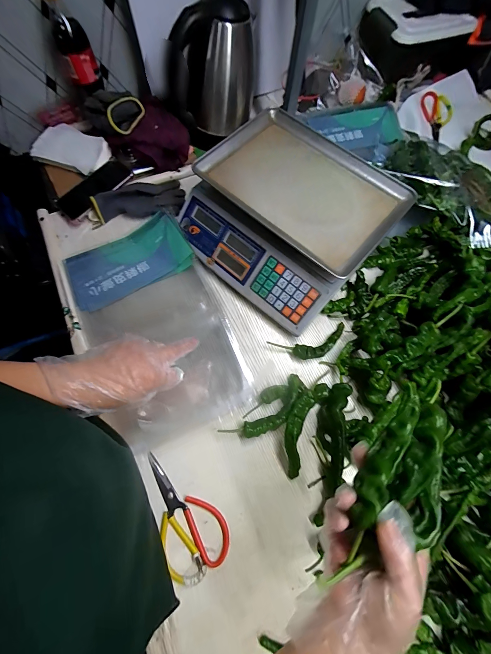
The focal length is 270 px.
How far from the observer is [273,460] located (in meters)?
0.429

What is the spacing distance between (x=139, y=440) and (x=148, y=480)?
0.196 feet

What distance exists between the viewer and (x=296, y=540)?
392mm

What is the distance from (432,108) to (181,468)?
1012 millimetres

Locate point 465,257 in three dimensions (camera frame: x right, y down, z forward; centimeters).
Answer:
(36.9, -11.6, 44.9)

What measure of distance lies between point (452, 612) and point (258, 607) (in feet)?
0.798

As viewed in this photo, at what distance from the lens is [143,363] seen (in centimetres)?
31.8

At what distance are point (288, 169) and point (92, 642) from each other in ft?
2.025

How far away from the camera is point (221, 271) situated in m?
0.514

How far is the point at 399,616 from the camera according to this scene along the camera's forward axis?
200mm

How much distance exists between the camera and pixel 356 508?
0.760 feet

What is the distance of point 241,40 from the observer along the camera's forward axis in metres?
0.505

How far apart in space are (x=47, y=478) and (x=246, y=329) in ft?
1.152

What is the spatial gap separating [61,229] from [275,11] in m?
0.700

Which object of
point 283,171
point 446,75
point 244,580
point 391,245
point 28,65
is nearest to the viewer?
point 244,580

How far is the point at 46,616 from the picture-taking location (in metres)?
0.169

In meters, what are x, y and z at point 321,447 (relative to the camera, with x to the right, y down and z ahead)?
(0.120, 0.190, 0.422)

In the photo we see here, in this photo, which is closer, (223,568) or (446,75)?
(223,568)

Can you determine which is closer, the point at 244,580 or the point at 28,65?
the point at 244,580

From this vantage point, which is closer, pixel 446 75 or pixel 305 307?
pixel 305 307

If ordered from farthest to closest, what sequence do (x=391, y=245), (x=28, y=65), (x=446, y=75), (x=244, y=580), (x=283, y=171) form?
(x=446, y=75) > (x=28, y=65) > (x=391, y=245) > (x=283, y=171) > (x=244, y=580)

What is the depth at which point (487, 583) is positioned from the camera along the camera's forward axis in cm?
33.1

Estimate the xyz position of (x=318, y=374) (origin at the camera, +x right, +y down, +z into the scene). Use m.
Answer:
(0.130, 0.084, 0.475)
